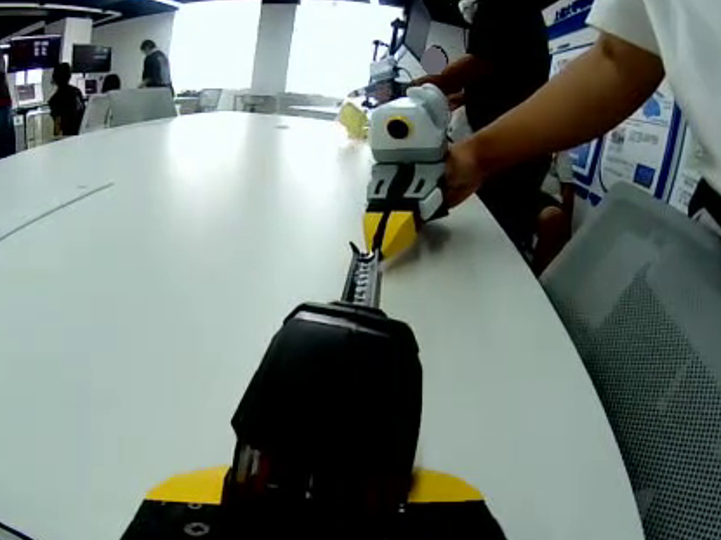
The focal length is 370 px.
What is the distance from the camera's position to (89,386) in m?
0.14

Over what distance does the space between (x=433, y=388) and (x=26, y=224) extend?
0.44 meters

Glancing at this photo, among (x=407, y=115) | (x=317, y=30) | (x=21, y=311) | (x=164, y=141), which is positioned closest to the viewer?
(x=21, y=311)

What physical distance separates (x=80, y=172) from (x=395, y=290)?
0.56m

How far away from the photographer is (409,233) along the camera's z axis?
0.34m

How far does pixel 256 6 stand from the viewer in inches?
182.98

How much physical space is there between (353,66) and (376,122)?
5537 mm

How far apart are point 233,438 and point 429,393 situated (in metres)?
0.11

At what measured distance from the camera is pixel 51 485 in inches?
3.50

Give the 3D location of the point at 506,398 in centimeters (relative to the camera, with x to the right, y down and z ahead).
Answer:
(9.1, 7.7, 20.2)

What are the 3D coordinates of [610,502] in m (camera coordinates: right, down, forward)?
(0.144, 0.122, 0.136)

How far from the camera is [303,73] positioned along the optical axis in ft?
16.66

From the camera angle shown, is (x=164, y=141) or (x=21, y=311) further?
(x=164, y=141)

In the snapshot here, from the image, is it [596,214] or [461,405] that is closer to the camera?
[461,405]

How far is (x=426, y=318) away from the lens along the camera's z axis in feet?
0.88

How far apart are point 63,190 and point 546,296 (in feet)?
2.09

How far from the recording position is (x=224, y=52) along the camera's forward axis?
4.94 meters

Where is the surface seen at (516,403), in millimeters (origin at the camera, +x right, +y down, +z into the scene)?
(98, 79, 199)

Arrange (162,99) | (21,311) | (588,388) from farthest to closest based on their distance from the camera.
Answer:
(162,99) > (588,388) > (21,311)

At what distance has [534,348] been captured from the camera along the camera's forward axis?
0.26m

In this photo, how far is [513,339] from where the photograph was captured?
0.867ft

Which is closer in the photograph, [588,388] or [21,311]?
[21,311]

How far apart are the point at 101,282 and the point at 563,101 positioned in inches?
18.86
